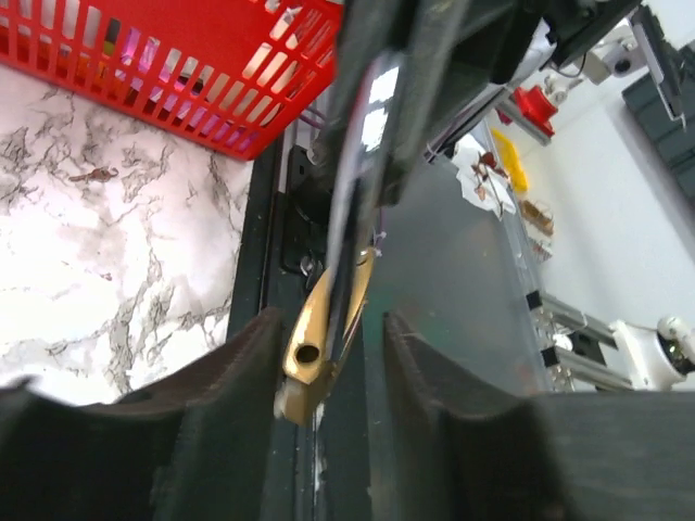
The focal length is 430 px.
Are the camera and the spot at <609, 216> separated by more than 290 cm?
No
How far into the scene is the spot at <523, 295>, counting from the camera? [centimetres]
Approx. 78.2 cm
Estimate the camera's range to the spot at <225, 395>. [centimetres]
Approx. 7.8 cm
